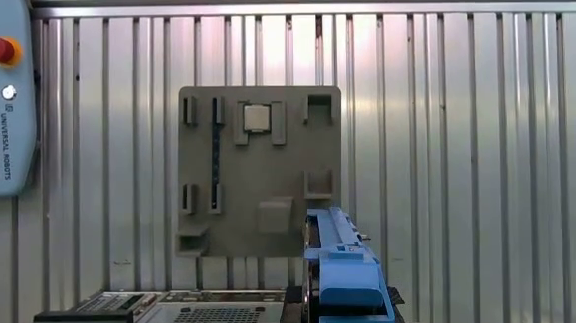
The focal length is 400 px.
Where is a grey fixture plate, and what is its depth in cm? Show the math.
Position in the image: (261, 174)
Endpoints: (256, 86), (256, 257)
Span in pixels = 257 - 86 = 171 px
Real span ~ 21.8 cm
Distance from the camera = focal length * real span / span in pixels = 400 * 21.8 / 171 = 51.0 cm
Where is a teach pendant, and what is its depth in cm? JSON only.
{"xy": [12, 80], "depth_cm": 47.4}
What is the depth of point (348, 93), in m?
0.52
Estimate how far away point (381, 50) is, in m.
0.52
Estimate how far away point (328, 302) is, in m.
0.11
